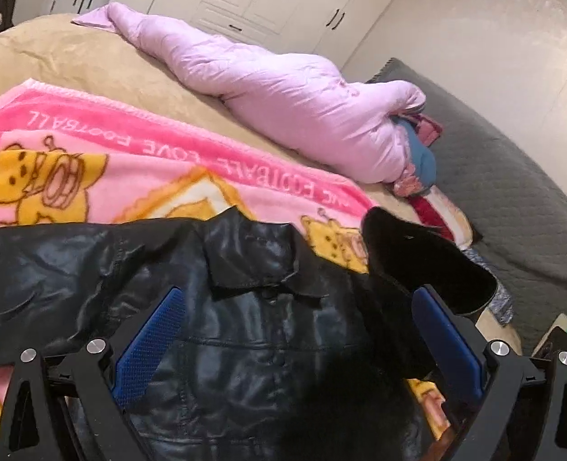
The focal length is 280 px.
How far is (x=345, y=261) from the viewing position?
549 mm

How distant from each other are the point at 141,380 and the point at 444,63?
230.0 centimetres

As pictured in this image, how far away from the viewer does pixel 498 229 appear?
102.9 cm

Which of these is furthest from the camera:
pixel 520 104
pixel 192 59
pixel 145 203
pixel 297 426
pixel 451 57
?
pixel 451 57

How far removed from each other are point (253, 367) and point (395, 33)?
2.773 m

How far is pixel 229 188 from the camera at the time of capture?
511 mm

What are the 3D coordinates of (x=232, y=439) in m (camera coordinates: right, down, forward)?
(-0.053, 0.210, 0.219)

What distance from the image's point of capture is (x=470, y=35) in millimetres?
1323

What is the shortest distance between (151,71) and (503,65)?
6.531 ft

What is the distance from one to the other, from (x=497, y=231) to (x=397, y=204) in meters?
0.564

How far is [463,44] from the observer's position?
4.535ft

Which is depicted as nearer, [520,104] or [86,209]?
[86,209]

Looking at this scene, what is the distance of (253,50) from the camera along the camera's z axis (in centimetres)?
77.9

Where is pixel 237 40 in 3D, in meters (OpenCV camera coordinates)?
(-0.429, -1.656, 2.022)

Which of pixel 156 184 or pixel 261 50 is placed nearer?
pixel 156 184

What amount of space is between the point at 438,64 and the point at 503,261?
152.8 cm

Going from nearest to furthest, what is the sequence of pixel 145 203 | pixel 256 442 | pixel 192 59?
pixel 256 442 < pixel 145 203 < pixel 192 59

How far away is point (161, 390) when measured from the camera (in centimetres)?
22.7

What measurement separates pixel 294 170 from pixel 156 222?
0.423m

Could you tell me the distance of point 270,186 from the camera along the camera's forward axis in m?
0.597

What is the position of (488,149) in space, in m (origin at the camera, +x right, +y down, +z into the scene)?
(1.085, -0.415, 1.138)

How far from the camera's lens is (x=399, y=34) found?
189.9 centimetres

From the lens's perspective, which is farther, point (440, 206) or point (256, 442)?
point (440, 206)
